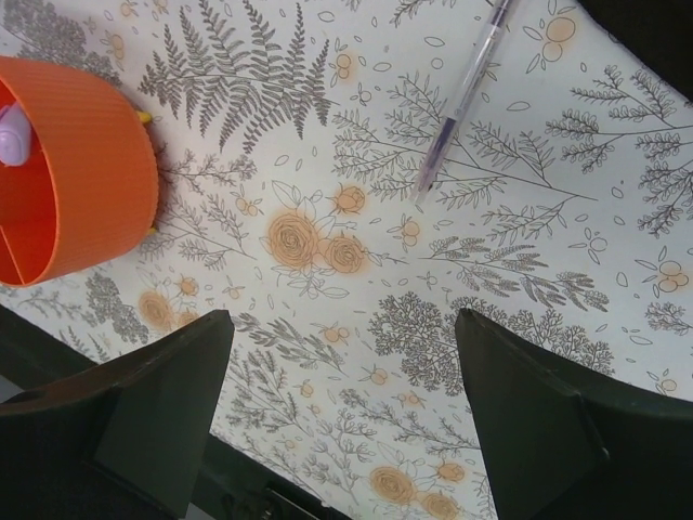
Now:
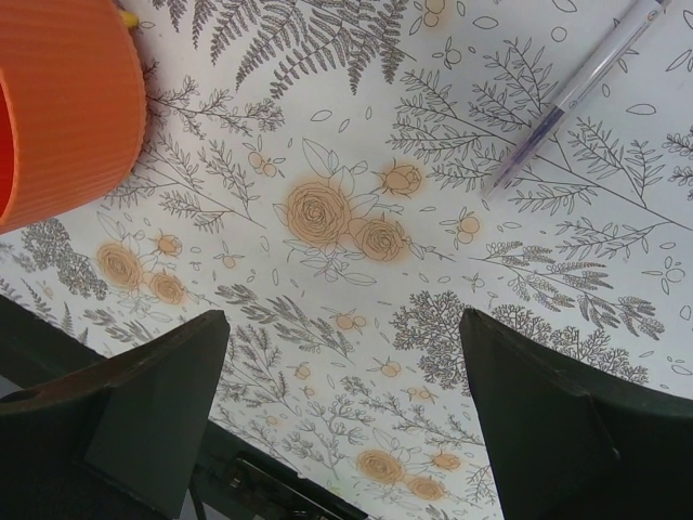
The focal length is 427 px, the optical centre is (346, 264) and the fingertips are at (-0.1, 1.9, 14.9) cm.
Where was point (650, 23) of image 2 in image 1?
[496, 40]
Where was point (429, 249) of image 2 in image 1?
[384, 256]
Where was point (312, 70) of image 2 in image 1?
[269, 128]
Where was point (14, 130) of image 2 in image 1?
[56, 196]
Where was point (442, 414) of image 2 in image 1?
[434, 418]
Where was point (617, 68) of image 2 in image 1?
[488, 79]
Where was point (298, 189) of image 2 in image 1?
[275, 222]
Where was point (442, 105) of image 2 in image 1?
[366, 134]
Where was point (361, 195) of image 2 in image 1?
[322, 218]
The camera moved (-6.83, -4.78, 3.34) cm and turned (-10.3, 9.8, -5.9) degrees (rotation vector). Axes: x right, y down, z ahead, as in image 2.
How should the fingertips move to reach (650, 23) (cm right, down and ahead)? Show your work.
Match in image 1: (496, 40)
Lens distortion: small
Without the rotation = (496, 40) rotated by (10.3, -9.8, 5.9) degrees = (457, -39)
Parallax in x = 457 - 650 = -193 px
Pixels from centre = 457 - 346 = 111 px
Depth = (focal length * move right - pixels from centre * move ahead) / parallax = (427 * (-6.83) - 111 * 3.34) / (-193) = (-2916.41 - 370.74) / (-193) = -3287.15 / (-193) = 17.0 cm
Right of the camera = (x - centre x) * depth / focal length = (650 - 346) * 17.0 / 427 = 12.1 cm
Down from the camera = (y - centre y) * depth / focal length = (23 - 264) * 17.0 / 427 = -9.6 cm
From the fingertips = (right, down, depth) - fingertips = (12.1, -9.6, 17.0) - (-0.1, 1.9, 14.9) = (12.2, -11.5, 2.1) cm
Between the fingers? no
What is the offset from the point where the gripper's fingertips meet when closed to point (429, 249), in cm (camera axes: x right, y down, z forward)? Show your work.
Match in image 1: (384, 256)
Lens distortion: small
Without the rotation = (384, 256) rotated by (10.3, -9.8, 5.9) degrees = (315, 178)
Parallax in x = 315 - 429 = -114 px
Pixels from centre = 315 - 346 = -31 px
Depth = (focal length * move right - pixels from centre * move ahead) / parallax = (427 * (-6.83) - (-31) * 3.34) / (-114) = (-2916.41 - (-103.54)) / (-114) = -2812.87 / (-114) = 24.7 cm
Right of the camera = (x - centre x) * depth / focal length = (429 - 346) * 24.7 / 427 = 4.8 cm
Down from the camera = (y - centre y) * depth / focal length = (249 - 264) * 24.7 / 427 = -0.9 cm
From the fingertips = (right, down, depth) - fingertips = (4.8, -0.9, 24.7) - (-0.1, 1.9, 14.9) = (4.9, -2.8, 9.8) cm
Between the fingers? no
